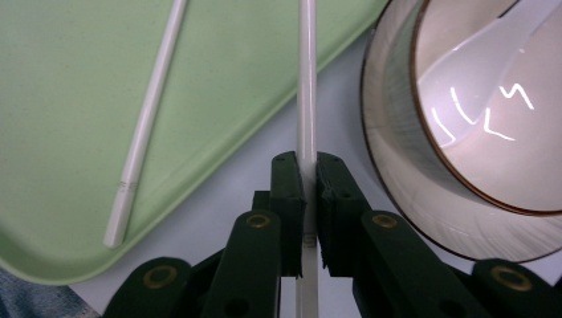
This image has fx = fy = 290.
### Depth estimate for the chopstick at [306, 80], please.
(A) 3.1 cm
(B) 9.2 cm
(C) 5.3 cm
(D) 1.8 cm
B

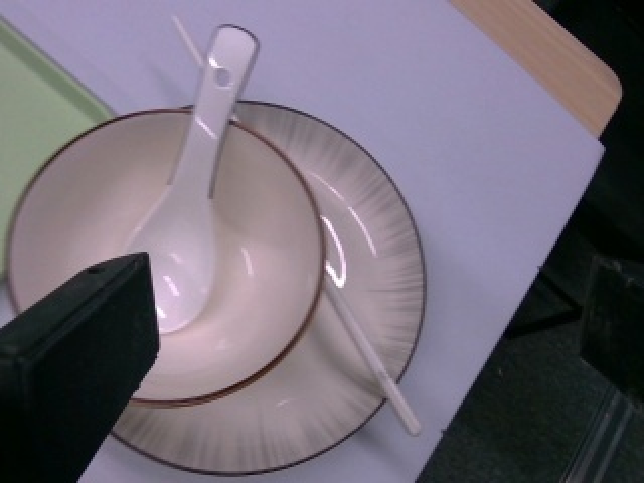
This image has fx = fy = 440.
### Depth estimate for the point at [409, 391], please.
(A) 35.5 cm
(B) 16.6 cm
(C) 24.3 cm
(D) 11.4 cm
C

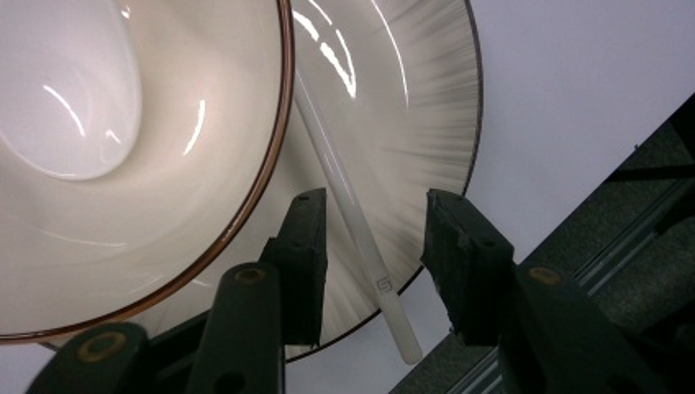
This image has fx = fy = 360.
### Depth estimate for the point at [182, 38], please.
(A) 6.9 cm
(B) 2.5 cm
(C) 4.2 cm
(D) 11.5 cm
D

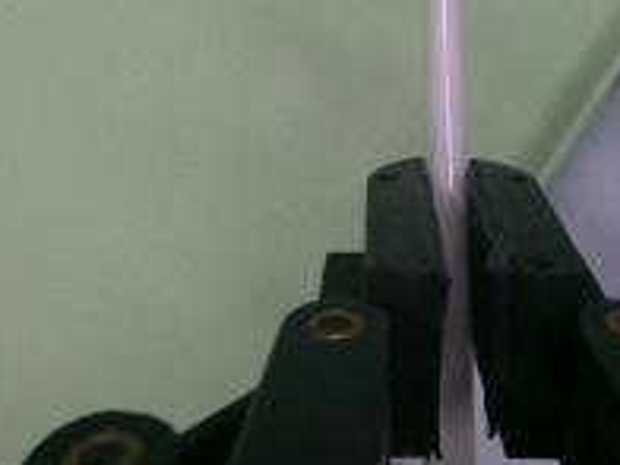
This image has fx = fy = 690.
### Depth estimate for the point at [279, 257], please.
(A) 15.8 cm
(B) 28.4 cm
A

